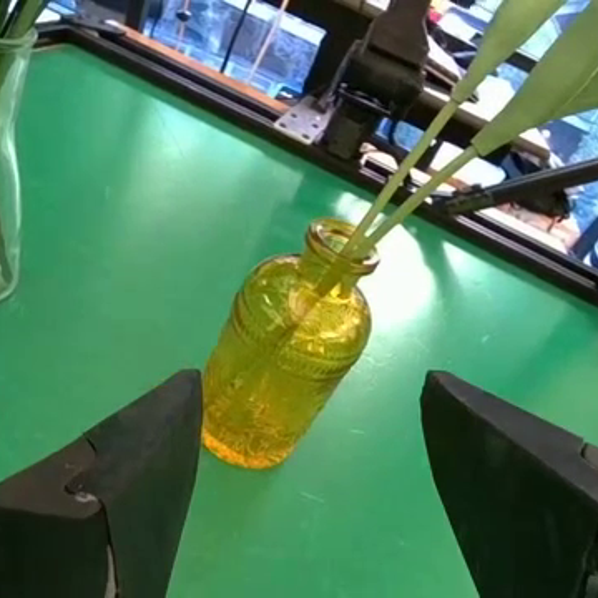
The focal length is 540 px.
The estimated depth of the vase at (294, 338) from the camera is 227 mm.
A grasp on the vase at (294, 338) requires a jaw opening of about 58 mm.
